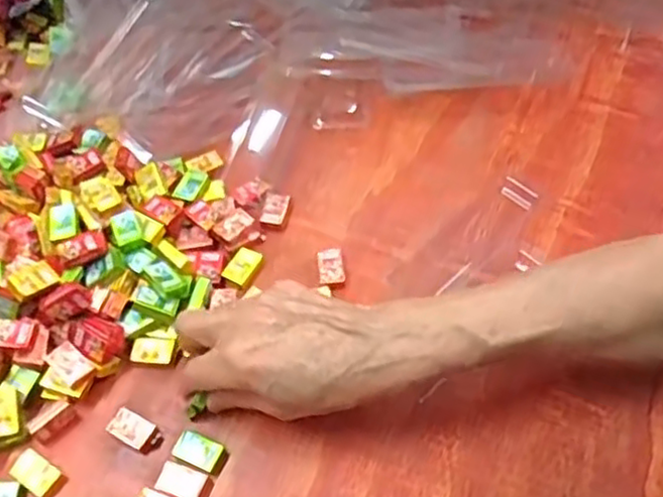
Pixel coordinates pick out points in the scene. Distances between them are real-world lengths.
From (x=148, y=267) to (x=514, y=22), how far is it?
354 millimetres

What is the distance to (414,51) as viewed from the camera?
525mm

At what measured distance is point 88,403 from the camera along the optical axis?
416 mm

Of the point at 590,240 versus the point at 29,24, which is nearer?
the point at 590,240

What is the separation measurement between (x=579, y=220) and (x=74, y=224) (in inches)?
13.12

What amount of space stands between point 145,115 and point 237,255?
0.147 meters

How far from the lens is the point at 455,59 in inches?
20.65

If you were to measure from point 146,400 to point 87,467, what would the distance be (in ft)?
0.159

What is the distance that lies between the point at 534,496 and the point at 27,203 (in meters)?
0.368

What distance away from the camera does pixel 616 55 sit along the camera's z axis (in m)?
0.570

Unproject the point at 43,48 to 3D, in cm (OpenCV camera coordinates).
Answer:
(-24.0, -16.7, 58.7)

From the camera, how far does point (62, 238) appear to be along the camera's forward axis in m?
0.437

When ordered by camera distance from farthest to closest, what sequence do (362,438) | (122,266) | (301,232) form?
(301,232), (122,266), (362,438)

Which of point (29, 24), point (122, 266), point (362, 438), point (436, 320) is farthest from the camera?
point (29, 24)

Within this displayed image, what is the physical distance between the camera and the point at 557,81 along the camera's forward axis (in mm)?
542

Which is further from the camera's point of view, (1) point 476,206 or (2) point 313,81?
(2) point 313,81

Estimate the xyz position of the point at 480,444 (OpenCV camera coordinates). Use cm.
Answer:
(8.4, 11.0, 38.8)

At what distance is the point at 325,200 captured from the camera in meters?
0.496

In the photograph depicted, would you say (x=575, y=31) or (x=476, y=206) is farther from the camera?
(x=575, y=31)

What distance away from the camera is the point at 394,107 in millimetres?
537

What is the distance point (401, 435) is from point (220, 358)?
0.116 m

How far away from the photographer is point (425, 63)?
1.710 feet

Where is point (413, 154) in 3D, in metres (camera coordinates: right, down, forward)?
(0.060, -0.069, 0.514)
